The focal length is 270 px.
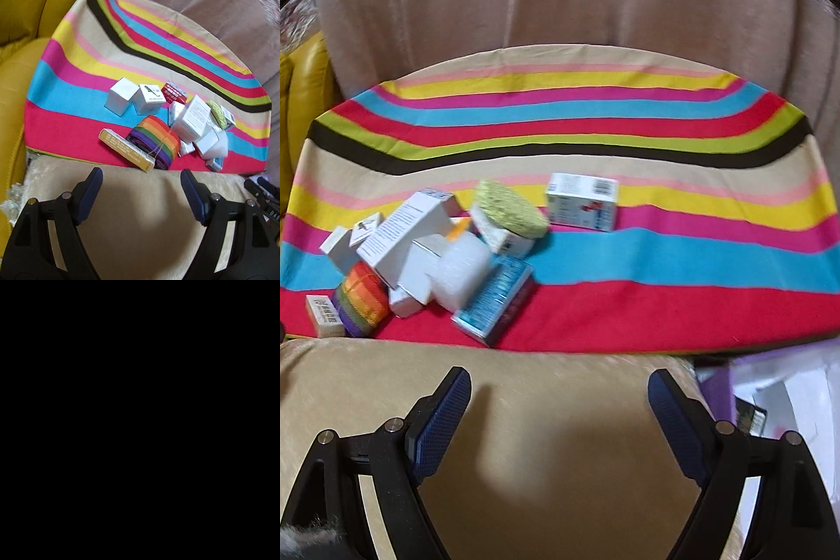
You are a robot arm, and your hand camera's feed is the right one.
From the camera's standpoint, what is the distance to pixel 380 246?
189 mm

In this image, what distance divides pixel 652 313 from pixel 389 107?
2.066 feet

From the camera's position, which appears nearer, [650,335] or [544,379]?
[544,379]

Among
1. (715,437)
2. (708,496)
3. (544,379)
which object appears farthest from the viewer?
(544,379)

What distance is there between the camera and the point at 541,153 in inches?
14.83

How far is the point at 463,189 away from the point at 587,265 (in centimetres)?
20.5

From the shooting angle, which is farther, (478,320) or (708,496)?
(478,320)

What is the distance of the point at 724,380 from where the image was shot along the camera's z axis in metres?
0.176

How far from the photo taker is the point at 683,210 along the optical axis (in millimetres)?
292

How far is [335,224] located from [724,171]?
624mm

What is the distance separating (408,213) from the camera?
20.7cm

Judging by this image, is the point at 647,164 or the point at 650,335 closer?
the point at 650,335

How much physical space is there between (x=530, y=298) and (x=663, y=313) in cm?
11.4

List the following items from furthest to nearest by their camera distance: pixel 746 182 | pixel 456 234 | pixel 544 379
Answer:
pixel 746 182 > pixel 456 234 > pixel 544 379

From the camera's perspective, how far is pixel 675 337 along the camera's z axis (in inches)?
7.96

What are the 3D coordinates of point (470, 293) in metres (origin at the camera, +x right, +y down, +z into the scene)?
(-0.065, 0.009, 0.188)

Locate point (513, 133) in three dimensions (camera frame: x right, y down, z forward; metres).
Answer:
(-0.082, -0.268, 0.432)

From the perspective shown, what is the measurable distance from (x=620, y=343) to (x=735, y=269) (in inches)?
6.22

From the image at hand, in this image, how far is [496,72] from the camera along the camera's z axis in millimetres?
452

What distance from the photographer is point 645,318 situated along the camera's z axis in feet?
0.693

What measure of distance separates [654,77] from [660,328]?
56.3 cm

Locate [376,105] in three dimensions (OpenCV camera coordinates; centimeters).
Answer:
(-38.1, -37.8, 37.6)

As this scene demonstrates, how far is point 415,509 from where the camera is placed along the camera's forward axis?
3.6cm
